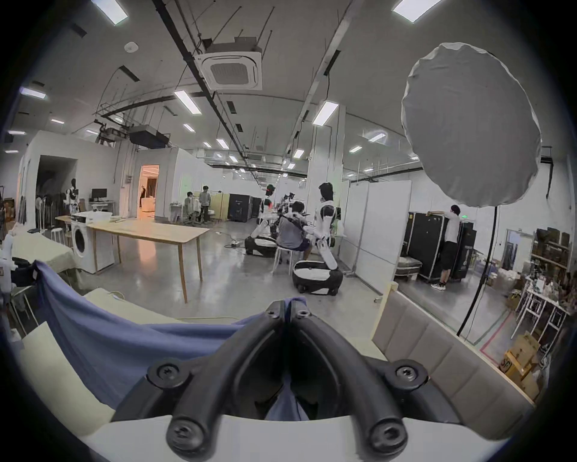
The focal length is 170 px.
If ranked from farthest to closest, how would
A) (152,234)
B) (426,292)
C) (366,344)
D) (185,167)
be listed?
1. (185,167)
2. (426,292)
3. (152,234)
4. (366,344)

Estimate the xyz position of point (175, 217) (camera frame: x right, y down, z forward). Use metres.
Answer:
(-4.411, -0.517, 5.741)

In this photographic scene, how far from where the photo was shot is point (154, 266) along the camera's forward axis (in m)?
2.240

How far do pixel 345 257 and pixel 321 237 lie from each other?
1623 mm

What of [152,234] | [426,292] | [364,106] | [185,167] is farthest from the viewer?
[185,167]

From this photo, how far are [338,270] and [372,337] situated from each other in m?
1.499

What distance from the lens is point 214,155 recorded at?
22.157ft

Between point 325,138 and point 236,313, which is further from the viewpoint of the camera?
point 325,138

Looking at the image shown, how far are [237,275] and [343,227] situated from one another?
239.7 cm

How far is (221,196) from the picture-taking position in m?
6.738

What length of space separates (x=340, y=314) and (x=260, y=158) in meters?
7.290

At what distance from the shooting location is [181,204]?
19.158ft

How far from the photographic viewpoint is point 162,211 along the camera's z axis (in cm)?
552.3

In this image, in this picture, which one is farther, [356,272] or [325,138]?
[325,138]

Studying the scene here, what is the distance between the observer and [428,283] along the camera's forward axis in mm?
2791

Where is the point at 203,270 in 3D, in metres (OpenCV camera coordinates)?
(-1.386, 0.645, 2.506)

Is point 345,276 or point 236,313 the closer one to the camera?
point 236,313

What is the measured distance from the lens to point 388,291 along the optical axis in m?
0.800

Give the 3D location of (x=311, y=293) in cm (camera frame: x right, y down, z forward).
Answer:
(31.9, 85.8, 224.1)

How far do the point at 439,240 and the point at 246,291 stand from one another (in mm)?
3675

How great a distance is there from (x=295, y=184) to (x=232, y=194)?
273.3 cm

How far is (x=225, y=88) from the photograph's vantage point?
2234mm

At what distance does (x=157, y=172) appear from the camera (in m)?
5.345
